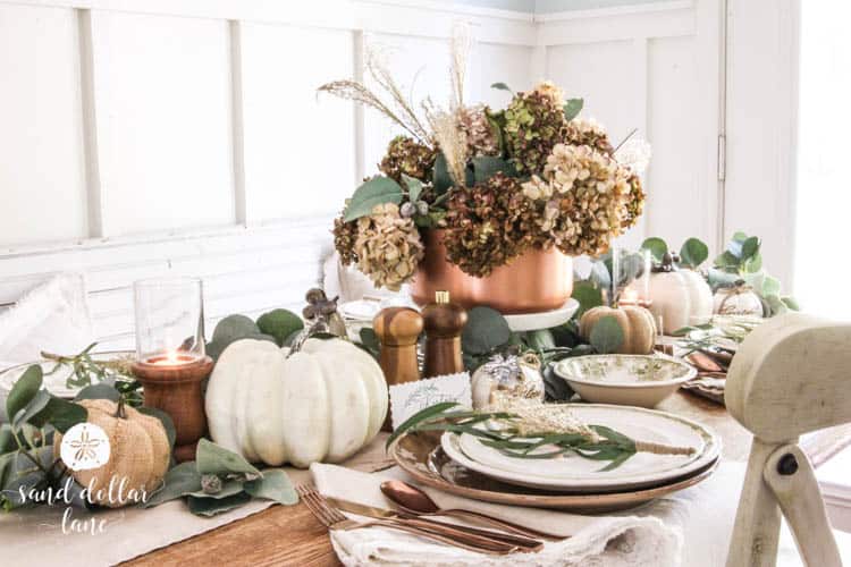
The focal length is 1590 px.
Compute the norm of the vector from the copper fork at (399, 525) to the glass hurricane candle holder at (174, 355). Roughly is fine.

That's roughly 0.3 metres.

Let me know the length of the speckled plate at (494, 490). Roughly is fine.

Best guess, 0.3 metres.

